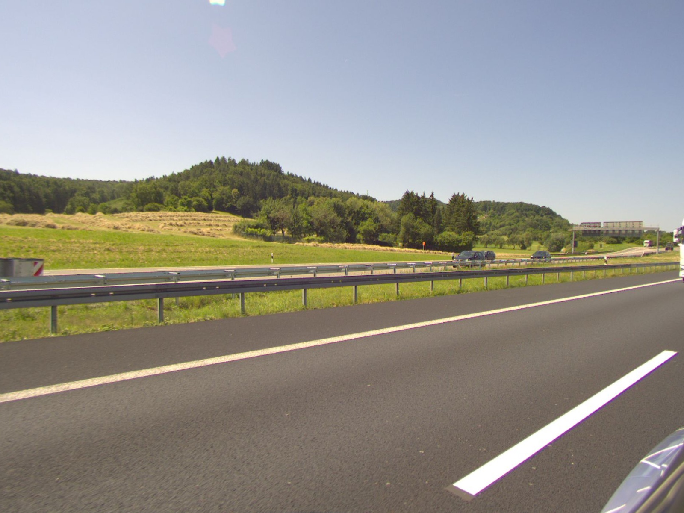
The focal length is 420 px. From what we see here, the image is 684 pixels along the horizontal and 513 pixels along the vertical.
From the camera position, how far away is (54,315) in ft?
29.0

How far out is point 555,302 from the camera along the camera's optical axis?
42.6ft

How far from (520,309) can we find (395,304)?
3209mm

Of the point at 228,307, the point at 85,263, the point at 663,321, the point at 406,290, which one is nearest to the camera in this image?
the point at 663,321

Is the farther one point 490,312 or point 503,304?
point 503,304

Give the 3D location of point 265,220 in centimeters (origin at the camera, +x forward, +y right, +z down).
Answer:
(6829, -1255, -561)

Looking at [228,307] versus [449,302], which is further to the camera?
[449,302]

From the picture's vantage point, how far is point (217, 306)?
39.4 ft

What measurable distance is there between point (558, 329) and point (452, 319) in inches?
80.6

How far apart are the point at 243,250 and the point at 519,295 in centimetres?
3129

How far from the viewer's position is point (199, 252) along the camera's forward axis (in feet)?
124

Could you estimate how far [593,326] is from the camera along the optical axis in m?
9.01

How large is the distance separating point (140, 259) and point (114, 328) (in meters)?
27.2

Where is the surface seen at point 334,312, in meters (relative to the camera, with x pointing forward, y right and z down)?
(10.37, -0.21, 1.32)

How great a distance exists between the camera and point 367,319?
9.36 metres

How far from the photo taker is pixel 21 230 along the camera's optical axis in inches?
1221

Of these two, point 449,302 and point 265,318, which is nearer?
point 265,318

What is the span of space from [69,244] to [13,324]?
2734cm

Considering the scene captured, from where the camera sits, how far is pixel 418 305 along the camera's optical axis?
11.9 metres

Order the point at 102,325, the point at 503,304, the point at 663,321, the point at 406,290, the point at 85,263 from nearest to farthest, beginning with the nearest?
the point at 102,325 < the point at 663,321 < the point at 503,304 < the point at 406,290 < the point at 85,263

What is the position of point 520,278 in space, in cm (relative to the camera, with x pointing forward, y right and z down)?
(2511, 1023, 119)

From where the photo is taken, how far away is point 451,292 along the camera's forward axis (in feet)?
52.7

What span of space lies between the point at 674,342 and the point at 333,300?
7797mm
